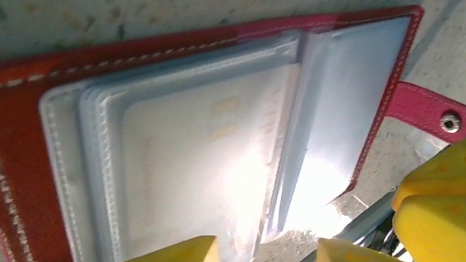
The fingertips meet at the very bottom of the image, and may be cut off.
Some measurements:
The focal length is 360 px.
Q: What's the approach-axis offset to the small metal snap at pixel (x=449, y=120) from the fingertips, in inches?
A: 3.5 in forward.
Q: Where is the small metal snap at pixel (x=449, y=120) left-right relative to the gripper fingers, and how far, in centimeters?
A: 8.8 cm to the right to line up with the small metal snap at pixel (x=449, y=120).
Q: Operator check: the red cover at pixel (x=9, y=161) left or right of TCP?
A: Easy: left.
